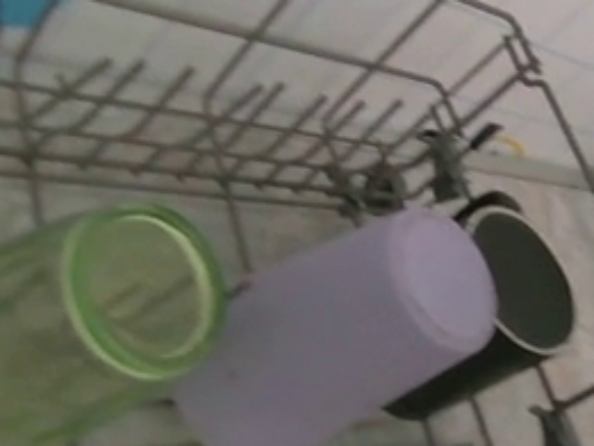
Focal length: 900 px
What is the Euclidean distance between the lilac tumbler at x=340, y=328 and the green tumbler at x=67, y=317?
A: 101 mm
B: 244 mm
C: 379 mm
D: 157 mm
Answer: A
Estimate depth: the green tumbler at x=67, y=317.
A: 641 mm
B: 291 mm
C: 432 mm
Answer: B
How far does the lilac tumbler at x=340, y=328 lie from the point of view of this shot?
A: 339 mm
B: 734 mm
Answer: A
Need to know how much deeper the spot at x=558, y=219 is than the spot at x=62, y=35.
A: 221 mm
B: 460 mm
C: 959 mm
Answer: A
